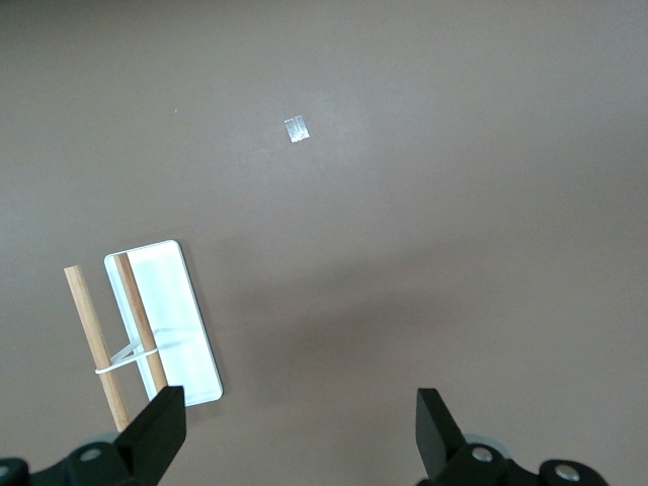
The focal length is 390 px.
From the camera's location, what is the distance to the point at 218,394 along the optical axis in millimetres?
566

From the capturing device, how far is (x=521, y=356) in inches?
22.08

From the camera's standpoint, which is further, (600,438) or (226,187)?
(600,438)

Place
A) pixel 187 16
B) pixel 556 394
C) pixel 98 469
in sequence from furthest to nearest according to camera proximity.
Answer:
1. pixel 556 394
2. pixel 187 16
3. pixel 98 469

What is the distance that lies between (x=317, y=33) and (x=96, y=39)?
28.6 centimetres

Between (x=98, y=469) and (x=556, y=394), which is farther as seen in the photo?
(x=556, y=394)

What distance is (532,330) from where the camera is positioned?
55.5 cm

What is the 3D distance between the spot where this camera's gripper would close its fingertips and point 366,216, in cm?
38.9

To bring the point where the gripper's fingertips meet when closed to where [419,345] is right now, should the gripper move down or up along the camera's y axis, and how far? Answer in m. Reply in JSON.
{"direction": "down", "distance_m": 0.078}

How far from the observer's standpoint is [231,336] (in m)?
0.558

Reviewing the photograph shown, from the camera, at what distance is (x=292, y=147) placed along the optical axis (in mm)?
521

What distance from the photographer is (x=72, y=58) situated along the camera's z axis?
1.660 feet

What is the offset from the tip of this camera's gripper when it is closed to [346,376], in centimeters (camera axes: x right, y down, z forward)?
(3.9, 12.4, 40.1)

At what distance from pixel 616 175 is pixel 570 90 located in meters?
0.131

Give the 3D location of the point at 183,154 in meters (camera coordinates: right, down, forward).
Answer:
(-0.191, -0.124, 0.522)

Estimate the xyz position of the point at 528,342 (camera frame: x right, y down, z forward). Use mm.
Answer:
(287, 136, 558)

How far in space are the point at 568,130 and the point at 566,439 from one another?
44.8cm

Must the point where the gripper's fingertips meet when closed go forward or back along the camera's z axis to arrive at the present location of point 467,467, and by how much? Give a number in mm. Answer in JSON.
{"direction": "back", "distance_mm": 65}

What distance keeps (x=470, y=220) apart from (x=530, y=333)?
187mm

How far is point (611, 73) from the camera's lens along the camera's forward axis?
1.662ft

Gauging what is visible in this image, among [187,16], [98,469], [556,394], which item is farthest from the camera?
[556,394]

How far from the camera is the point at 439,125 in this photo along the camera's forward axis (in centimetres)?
51.6

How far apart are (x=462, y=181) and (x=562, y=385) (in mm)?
334

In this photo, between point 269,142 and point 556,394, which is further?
point 556,394

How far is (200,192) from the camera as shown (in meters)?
0.529

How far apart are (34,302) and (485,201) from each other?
645mm

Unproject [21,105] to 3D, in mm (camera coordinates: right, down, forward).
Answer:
(-404, -187, 514)
